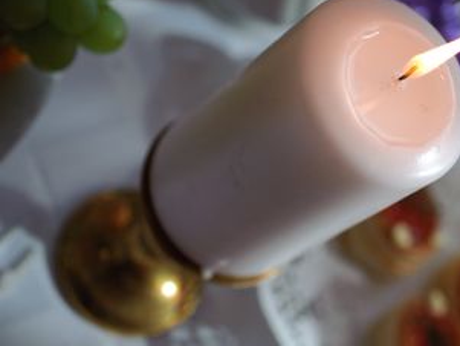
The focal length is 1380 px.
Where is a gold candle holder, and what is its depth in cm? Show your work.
Location: (129, 265)
Opposite edges: (66, 221), (194, 310)
Span in pixels = √((194 - 66)² + (310 - 221)²) = 156 px
Physical span ≈ 6.9 cm
Distance from the camera = focal length × physical span / span in pixels = 1380 × 6.9 / 156 = 61.0 cm
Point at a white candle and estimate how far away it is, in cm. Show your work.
Location: (309, 138)
Opposite edges: (168, 233), (440, 43)
Span in pixels = √((440 - 168)² + (233 - 43)²) = 332 px
Physical span ≈ 12.6 cm
Distance from the camera = focal length × physical span / span in pixels = 1380 × 12.6 / 332 = 52.4 cm
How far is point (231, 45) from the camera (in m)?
0.726
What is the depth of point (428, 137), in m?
0.516
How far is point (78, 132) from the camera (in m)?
0.652
